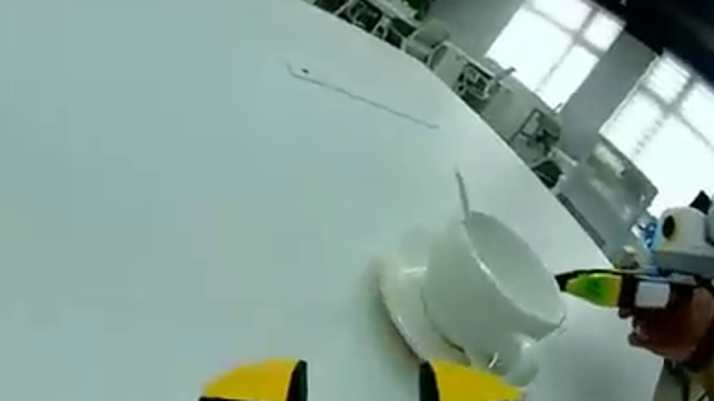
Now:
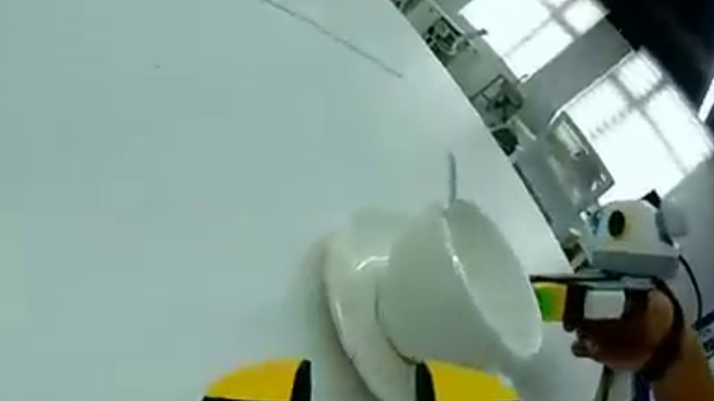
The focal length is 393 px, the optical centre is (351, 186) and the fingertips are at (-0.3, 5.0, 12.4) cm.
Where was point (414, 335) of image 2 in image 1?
[460, 327]
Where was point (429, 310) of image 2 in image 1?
[467, 304]
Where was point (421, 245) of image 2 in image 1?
[446, 250]
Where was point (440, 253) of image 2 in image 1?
[463, 253]
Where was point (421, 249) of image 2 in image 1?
[447, 253]
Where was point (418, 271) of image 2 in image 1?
[448, 272]
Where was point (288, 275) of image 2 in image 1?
[351, 288]
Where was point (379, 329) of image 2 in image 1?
[430, 325]
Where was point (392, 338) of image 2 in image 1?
[442, 331]
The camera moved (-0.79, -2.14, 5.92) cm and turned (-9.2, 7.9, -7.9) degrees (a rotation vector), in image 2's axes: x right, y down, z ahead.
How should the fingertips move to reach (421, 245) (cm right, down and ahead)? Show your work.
Same point in image 1: (446, 250)
Lens distortion: small
With the camera's turn undone = (446, 250) rotated by (9.2, -7.9, 7.9) degrees = (384, 194)
Parallax in y = 194 − 245 = -51 px
Pixels from centre = 194 − 186 = 8 px
Depth = (focal length × move down − pixels from centre × move ahead) ÷ parallax = (393 × (-2.14) − 8 × 5.92) ÷ (-51) = (-841.02 − 47.36) ÷ (-51) = -888.38 ÷ (-51) = 17.4 cm
Right of the camera = (x − centre x) × depth ÷ focal length = (421 − 351) × 17.4 ÷ 393 = 3.1 cm
Down from the camera = (y − centre y) × depth ÷ focal length = (245 − 186) × 17.4 ÷ 393 = 2.6 cm
From the fingertips = (right, down, depth) − fingertips = (3.1, 2.6, 17.4) − (-0.3, 5.0, 12.4) = (3.4, -2.4, 5.0) cm
If I closed now, would that point be between the fingertips? no
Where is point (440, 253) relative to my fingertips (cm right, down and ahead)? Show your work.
Same point in image 1: (463, 253)
Lens distortion: small
With the camera's turn undone = (463, 253) rotated by (9.2, -7.9, 7.9) degrees = (400, 199)
Parallax in y = 199 − 253 = -54 px
Pixels from centre = 199 − 186 = 13 px
Depth = (focal length × move down − pixels from centre × move ahead) ÷ parallax = (393 × (-2.14) − 13 × 5.92) ÷ (-54) = (-841.02 − 76.96) ÷ (-54) = -917.98 ÷ (-54) = 17.0 cm
Right of the camera = (x − centre x) × depth ÷ focal length = (440 − 351) × 17.0 ÷ 393 = 3.8 cm
Down from the camera = (y − centre y) × depth ÷ focal length = (253 − 186) × 17.0 ÷ 393 = 2.9 cm
From the fingertips = (right, down, depth) − fingertips = (3.8, 2.9, 17.0) − (-0.3, 5.0, 12.4) = (4.1, -2.1, 4.6) cm
If I closed now, would that point be between the fingertips? no
